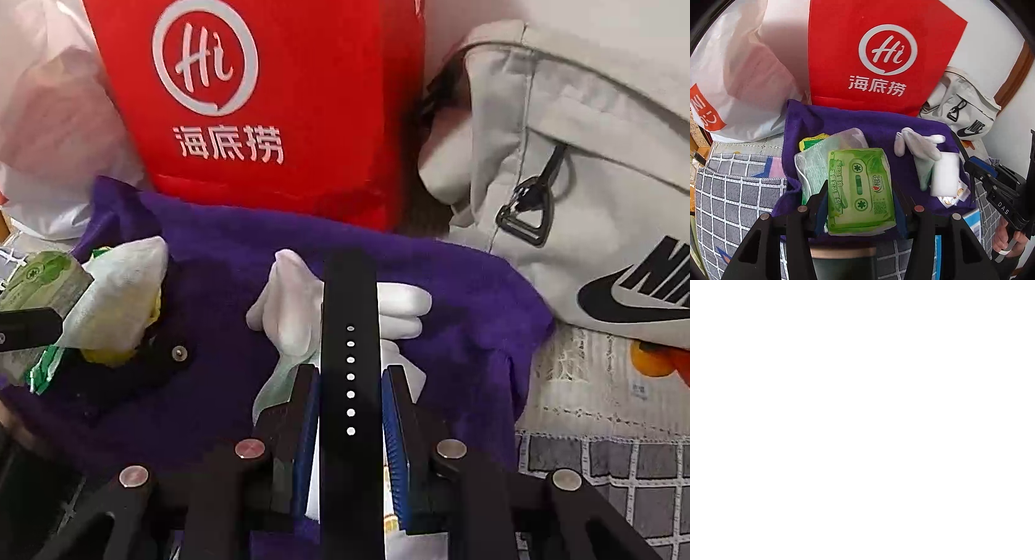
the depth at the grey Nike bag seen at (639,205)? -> About 15.8 cm
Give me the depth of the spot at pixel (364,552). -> About 9.6 cm
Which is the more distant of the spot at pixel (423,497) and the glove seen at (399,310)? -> The glove seen at (399,310)
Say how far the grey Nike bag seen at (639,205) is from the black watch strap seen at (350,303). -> About 16.6 cm
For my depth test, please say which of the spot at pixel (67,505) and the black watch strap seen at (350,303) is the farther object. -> The spot at pixel (67,505)
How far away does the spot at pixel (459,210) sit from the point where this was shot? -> About 25.3 cm
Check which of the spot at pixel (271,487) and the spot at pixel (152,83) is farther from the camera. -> The spot at pixel (152,83)
